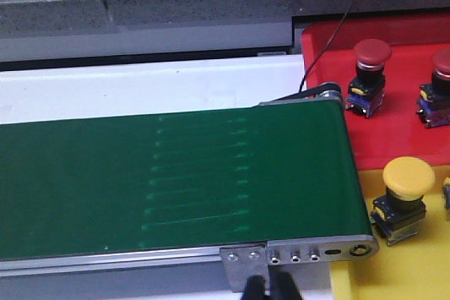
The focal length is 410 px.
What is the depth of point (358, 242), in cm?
29.3
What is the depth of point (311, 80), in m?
0.472
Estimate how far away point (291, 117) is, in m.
0.375
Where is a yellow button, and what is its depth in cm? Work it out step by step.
Position in the image: (408, 175)
Opposite edges: (393, 160), (425, 192)
Apparent size = sqrt((425 - 393)^2 + (192 - 160)^2) = 45 px
Actual size ≈ 3.5 cm
Distance = focal length * actual size / apparent size = 410 * 3.5 / 45 = 31.9 cm
